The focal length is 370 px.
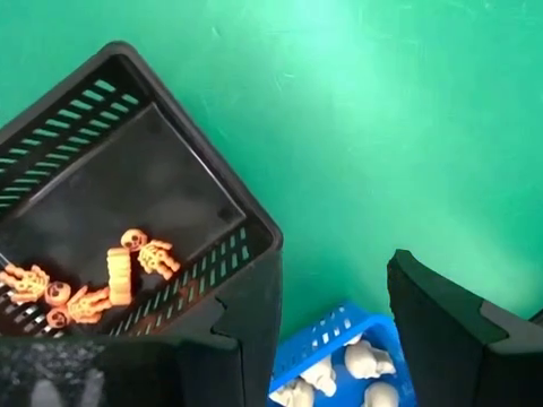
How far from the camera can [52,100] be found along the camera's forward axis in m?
0.157

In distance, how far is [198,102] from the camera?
211 mm

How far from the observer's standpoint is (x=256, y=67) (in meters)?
0.208

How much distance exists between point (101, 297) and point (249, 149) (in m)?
0.120

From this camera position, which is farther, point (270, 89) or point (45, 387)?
point (270, 89)

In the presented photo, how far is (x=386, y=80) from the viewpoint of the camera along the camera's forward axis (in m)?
0.209

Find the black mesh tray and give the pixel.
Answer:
(110,182)

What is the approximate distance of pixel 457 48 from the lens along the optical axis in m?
0.207

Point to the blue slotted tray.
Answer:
(335,351)

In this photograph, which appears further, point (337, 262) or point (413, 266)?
point (337, 262)

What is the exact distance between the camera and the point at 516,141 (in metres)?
0.216

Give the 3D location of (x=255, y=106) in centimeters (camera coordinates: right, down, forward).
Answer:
(-0.9, -5.6, 21.2)

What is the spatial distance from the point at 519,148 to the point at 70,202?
27.2 cm

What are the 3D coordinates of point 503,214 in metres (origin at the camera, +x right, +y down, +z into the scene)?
(0.150, 0.007, 0.223)

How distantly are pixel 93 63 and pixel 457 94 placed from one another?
0.635 feet

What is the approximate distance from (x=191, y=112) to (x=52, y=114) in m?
0.070

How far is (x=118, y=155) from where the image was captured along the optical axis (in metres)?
0.212

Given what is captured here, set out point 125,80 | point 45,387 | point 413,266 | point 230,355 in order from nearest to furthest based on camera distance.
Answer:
point 45,387 < point 230,355 < point 413,266 < point 125,80

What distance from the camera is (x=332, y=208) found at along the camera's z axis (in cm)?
22.1
